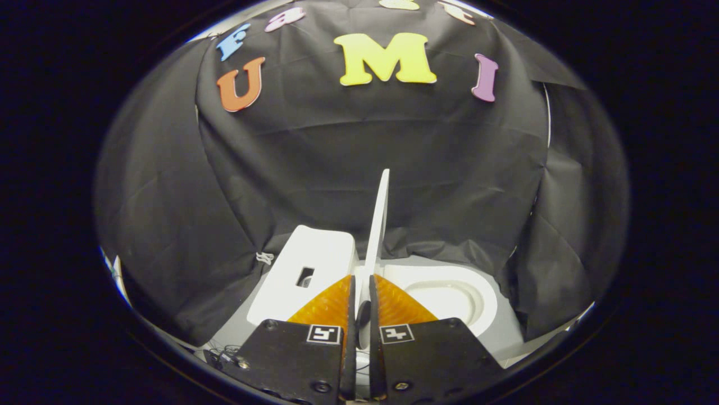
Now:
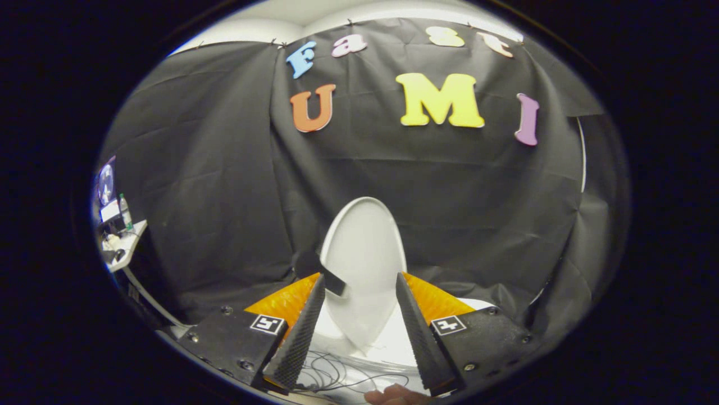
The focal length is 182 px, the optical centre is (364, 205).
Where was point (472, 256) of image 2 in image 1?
[435, 215]
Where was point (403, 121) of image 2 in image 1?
[343, 82]
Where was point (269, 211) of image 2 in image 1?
[215, 205]
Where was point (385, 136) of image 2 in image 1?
[323, 100]
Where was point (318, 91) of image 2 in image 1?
[246, 67]
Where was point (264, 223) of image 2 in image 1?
[214, 218]
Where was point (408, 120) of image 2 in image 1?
[348, 79]
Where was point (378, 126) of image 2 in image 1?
[314, 90]
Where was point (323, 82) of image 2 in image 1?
[252, 57]
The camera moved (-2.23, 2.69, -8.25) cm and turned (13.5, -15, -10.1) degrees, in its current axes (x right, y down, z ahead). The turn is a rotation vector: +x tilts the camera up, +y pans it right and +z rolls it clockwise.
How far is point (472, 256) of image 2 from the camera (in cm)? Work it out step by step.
Same point in image 1: (435, 215)
Lens distortion: too large to triangulate
Depth by eye ≈ 91.9 cm
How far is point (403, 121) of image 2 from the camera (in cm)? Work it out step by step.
Same point in image 1: (343, 82)
Lens distortion: too large to triangulate
Depth by eye ≈ 77.8 cm
